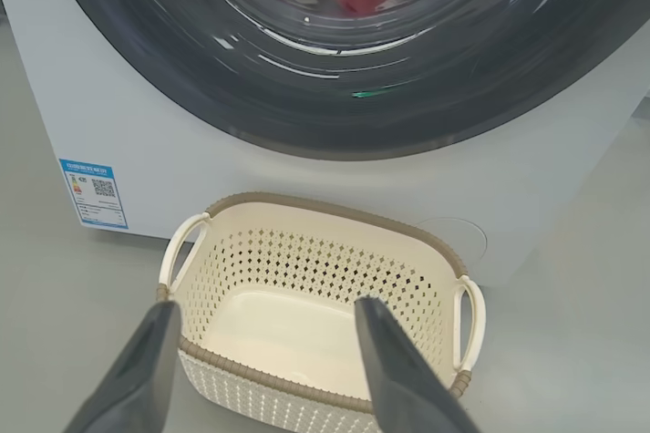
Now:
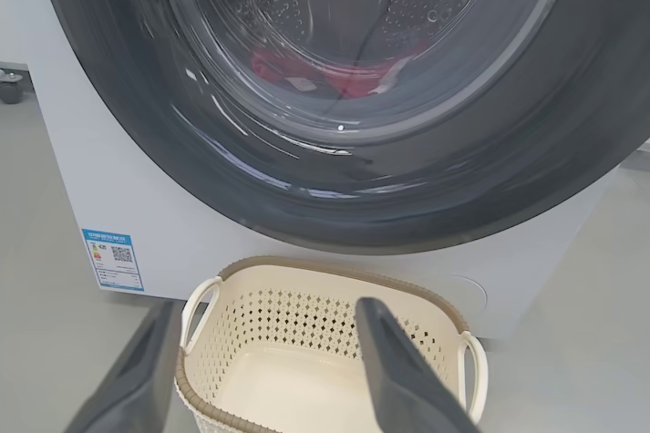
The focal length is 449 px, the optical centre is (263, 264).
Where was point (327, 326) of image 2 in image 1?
[320, 269]
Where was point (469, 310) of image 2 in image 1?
[468, 255]
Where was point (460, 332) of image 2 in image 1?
[459, 276]
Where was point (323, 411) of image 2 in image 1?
[312, 354]
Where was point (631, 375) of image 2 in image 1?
[625, 326]
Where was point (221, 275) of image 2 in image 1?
[209, 212]
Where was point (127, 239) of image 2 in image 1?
[108, 171]
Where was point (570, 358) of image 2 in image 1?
[565, 308]
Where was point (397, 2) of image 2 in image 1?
out of view
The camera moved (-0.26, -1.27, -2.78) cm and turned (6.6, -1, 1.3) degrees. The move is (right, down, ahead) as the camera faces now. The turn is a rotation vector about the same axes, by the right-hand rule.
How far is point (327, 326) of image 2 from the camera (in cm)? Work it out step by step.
Same point in image 1: (320, 269)
Lens distortion: small
Corrected for the turn = (320, 269) rotated by (-6.6, 1, -1.3) degrees = (329, 320)
Parallax in y = 320 − 326 = -6 px, too small to triangulate
Estimated depth ≈ 57.5 cm
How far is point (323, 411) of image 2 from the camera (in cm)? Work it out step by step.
Same point in image 1: (312, 354)
Lens distortion: small
Corrected for the turn = (312, 354) rotated by (-6.6, 1, -1.3) degrees = (324, 408)
Parallax in y = 408 − 411 = -3 px, too small to triangulate
Estimated depth ≈ 54.5 cm
